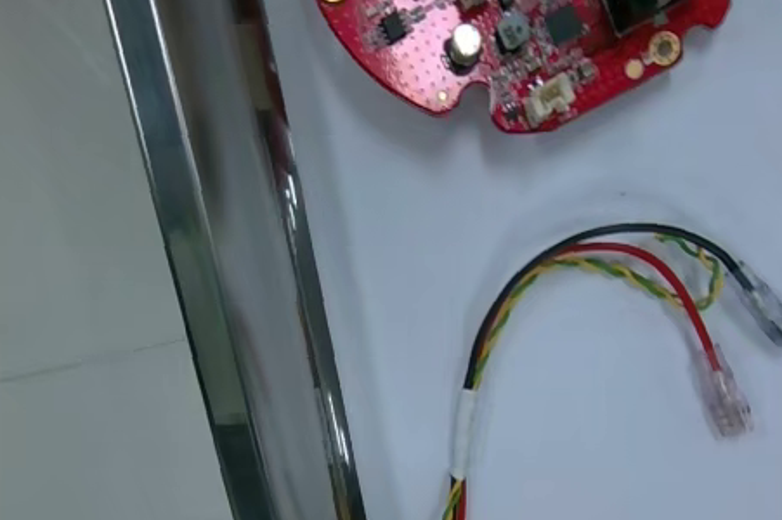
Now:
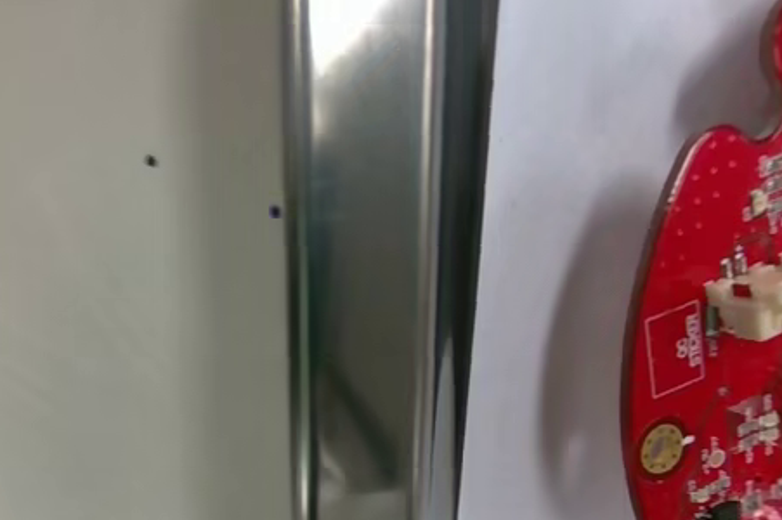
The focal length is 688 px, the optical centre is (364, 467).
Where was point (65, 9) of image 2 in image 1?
out of view
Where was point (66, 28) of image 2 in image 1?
out of view
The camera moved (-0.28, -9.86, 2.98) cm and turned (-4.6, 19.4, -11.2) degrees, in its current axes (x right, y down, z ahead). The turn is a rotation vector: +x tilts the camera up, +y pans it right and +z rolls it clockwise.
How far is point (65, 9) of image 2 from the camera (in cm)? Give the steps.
In image 1: out of view, so can't triangulate
Estimated depth ≈ 8.9 cm
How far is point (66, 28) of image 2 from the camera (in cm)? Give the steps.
In image 1: out of view, so can't triangulate
Estimated depth ≈ 9.0 cm
